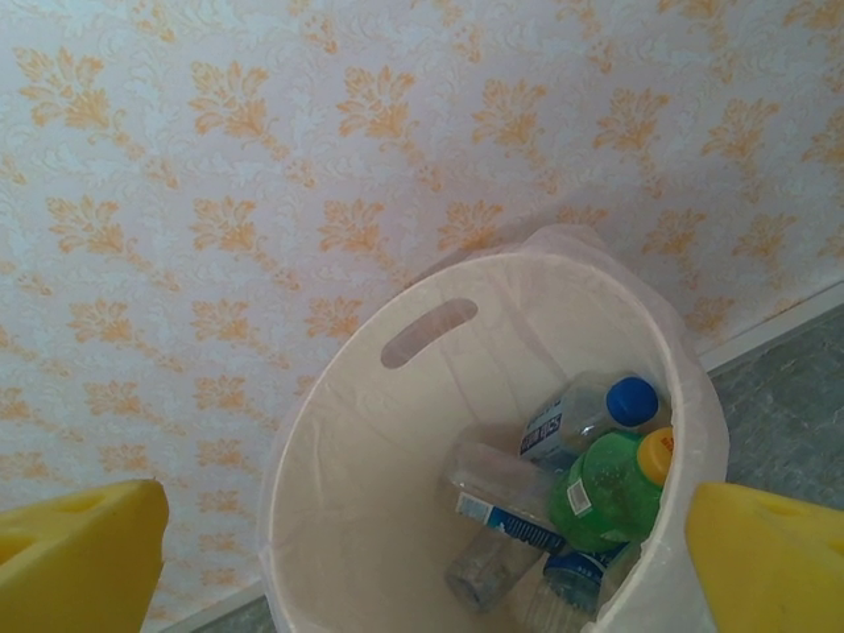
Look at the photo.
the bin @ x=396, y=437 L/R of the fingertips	left
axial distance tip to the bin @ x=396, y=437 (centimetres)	27.7
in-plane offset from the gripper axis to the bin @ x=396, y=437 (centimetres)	left: 2.7; down: 21.3
